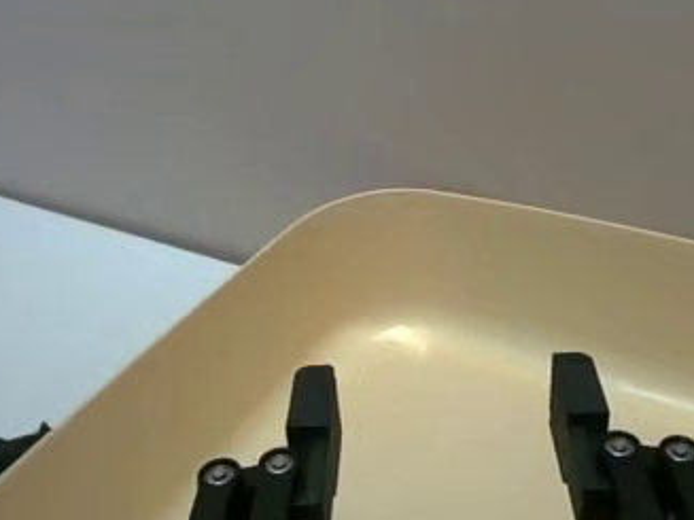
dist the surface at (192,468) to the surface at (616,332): 0.191 m.
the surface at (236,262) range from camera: 0.521 m.
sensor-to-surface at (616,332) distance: 0.361 m.
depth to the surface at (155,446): 0.344 m.
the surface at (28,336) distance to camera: 0.504 m.
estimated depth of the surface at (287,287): 0.391 m.
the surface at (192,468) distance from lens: 0.362 m.
